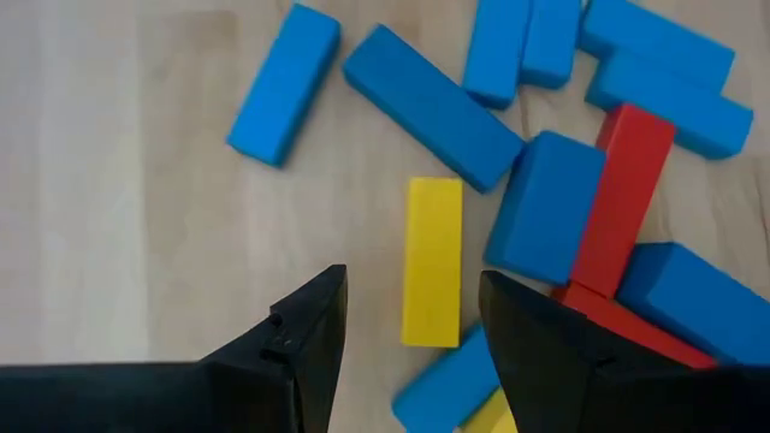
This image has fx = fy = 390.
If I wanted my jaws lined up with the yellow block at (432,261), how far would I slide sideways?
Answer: Right: 9 mm
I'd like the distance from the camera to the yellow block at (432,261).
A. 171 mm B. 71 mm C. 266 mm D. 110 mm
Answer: A.
